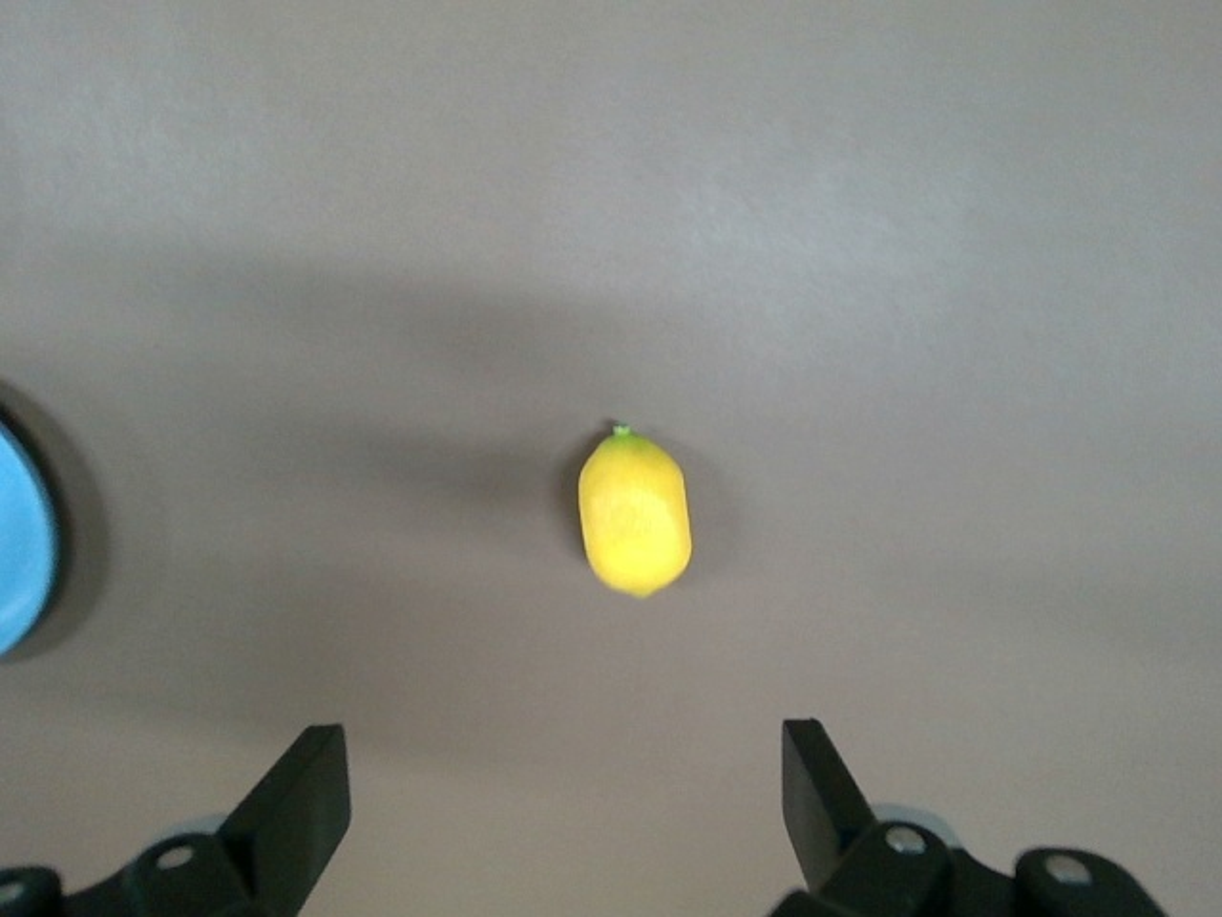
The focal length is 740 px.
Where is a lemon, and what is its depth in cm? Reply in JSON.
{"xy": [631, 486], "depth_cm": 36.8}
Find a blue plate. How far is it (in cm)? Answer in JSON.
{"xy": [27, 514], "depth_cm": 43.2}
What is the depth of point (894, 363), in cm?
40.4
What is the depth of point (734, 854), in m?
0.485
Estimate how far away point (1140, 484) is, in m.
0.415
